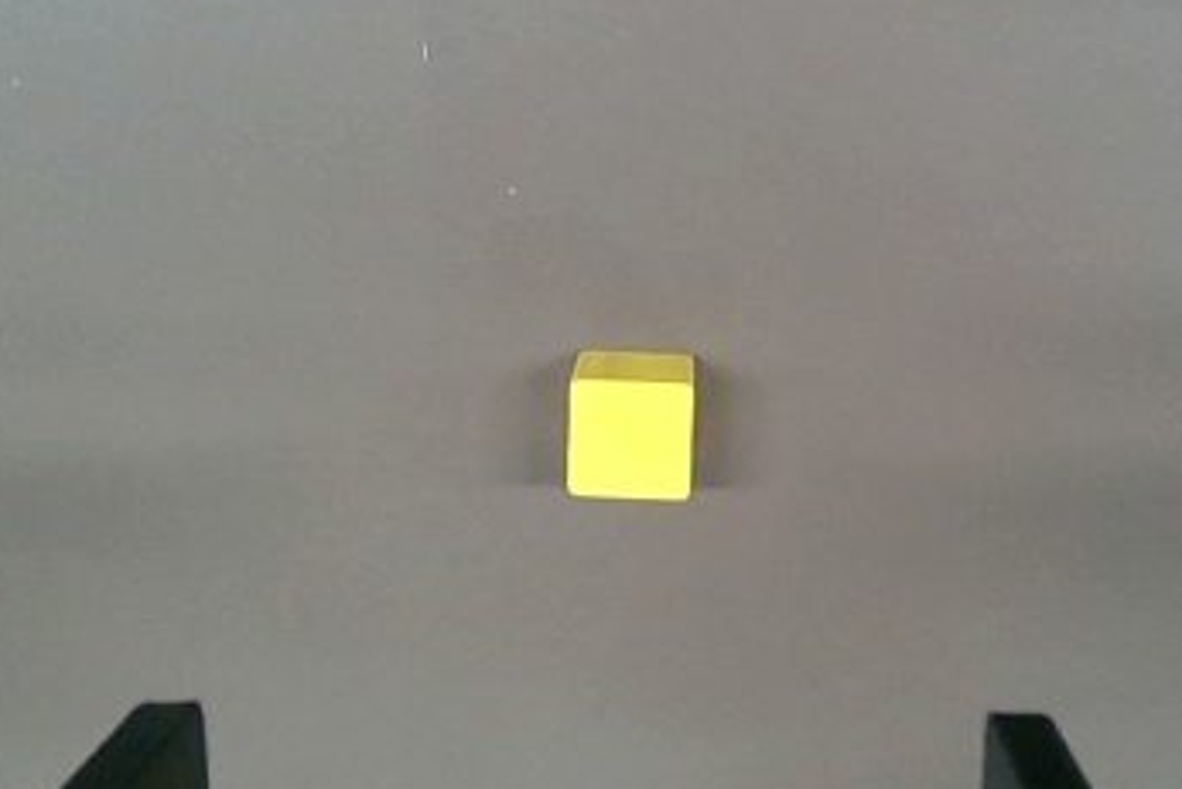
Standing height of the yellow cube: 56 mm
